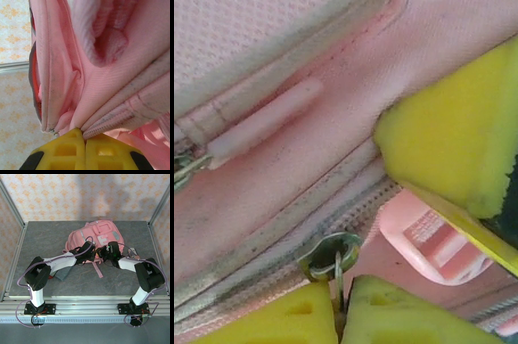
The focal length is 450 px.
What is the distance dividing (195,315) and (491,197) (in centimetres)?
6.9

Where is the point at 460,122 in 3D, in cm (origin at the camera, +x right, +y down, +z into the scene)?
(2.0, -0.9, 7.7)

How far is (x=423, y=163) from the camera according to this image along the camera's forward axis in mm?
80

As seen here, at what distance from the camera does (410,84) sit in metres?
0.099

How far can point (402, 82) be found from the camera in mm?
99

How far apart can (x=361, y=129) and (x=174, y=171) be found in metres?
0.040

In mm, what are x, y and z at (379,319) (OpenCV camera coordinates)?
(6, 24, 75)

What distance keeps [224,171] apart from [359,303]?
3.9 centimetres

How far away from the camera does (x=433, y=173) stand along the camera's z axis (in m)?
0.077

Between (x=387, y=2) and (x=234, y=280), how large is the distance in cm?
7.1

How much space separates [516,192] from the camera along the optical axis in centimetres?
6.7

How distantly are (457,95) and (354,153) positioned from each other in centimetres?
2.7

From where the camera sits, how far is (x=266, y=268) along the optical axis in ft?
0.321

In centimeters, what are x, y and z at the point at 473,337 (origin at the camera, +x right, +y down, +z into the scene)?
(1.9, 2.5, 6.9)

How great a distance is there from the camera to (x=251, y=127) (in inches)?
3.58

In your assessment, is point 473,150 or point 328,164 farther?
point 328,164

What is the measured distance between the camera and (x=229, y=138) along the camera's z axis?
0.089 metres

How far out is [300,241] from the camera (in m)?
0.098

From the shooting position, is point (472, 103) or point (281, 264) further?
point (281, 264)

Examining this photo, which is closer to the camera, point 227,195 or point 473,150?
point 473,150
